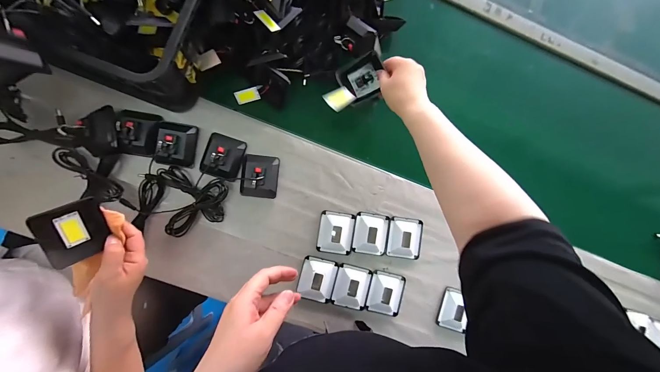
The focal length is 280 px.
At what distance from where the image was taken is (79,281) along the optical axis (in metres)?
0.383

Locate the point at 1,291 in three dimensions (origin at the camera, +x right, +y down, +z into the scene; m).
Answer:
(-0.459, 0.147, 0.396)

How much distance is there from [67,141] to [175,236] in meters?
0.239

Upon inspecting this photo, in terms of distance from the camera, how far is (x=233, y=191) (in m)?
0.533

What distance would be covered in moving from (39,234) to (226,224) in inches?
9.79

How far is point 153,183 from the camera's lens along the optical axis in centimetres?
50.7

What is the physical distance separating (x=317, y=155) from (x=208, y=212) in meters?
0.230

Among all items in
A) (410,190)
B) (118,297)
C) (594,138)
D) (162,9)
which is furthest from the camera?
(594,138)

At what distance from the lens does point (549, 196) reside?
2.721 ft

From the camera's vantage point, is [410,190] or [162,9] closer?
[162,9]

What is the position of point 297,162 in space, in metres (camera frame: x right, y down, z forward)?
(-0.063, -0.047, 0.554)

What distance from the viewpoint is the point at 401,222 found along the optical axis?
574 millimetres

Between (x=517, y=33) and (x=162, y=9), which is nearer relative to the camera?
(x=162, y=9)

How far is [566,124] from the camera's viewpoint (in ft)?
2.469

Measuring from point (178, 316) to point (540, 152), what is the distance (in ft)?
3.505

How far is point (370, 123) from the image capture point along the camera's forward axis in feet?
2.186

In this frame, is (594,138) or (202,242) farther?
(594,138)

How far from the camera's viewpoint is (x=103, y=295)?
14.24 inches

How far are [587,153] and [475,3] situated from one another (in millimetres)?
498

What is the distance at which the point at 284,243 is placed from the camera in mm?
543

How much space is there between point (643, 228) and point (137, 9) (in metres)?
1.139

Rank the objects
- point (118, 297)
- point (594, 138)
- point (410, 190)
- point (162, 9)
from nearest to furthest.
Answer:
point (118, 297) < point (162, 9) < point (410, 190) < point (594, 138)

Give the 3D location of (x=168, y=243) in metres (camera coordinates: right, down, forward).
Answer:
(-0.292, 0.104, 0.513)
